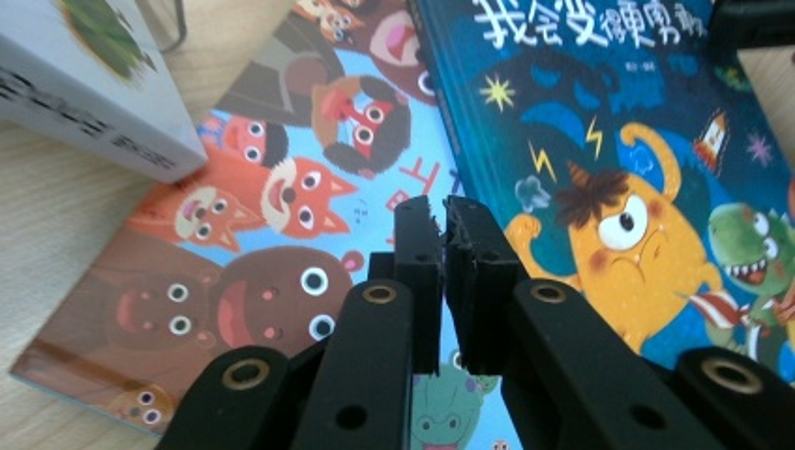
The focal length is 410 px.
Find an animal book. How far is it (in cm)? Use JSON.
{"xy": [229, 265], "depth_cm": 13.1}
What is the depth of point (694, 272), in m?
0.190
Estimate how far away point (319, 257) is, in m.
0.141
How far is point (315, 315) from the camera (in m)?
0.136
